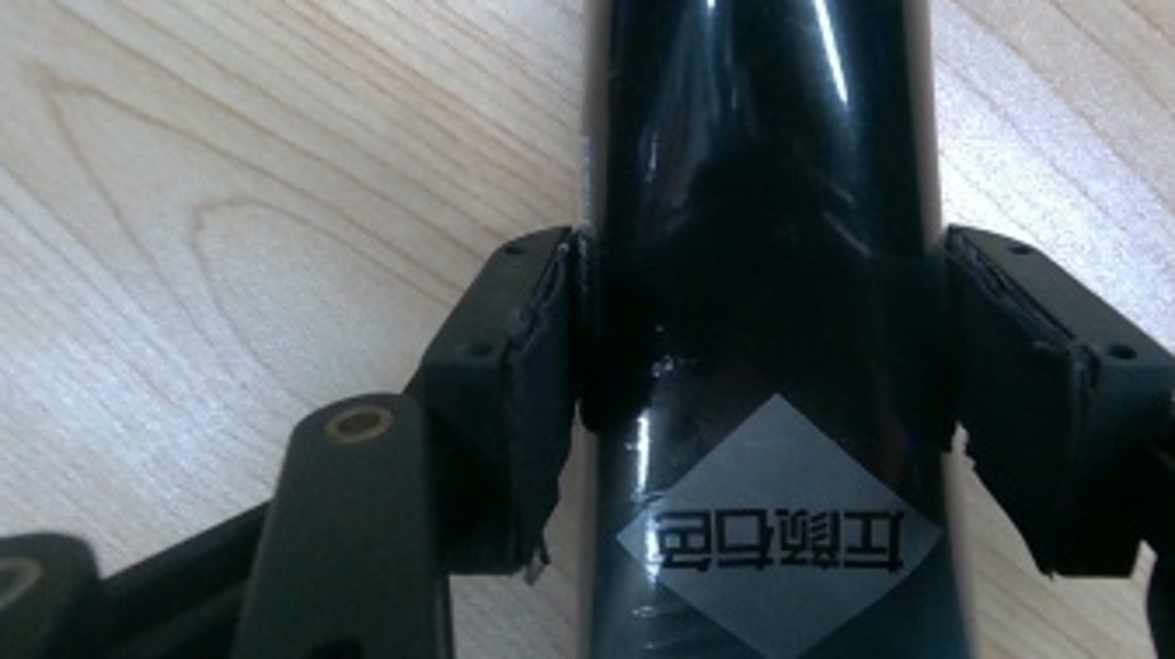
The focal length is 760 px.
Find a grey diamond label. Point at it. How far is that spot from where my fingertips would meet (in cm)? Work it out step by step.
Where the fingertips would meet: pixel (752, 284), depth ≈ 11.2 cm
Grey diamond label: pixel (779, 538), depth ≈ 7.8 cm
Forward = object depth − fingertip depth = 7.8 − 11.2 = -3.4 cm
Right of the fingertips ≈ 0.0 cm
Down from the fingertips ≈ 2.4 cm
Straight-line distance = √(forward² + right² + down²) = √((-3.4)² + 0.0² + 2.4²) = 4.2 cm
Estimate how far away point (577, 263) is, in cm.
9.0
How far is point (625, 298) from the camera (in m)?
0.082
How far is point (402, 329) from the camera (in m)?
0.112
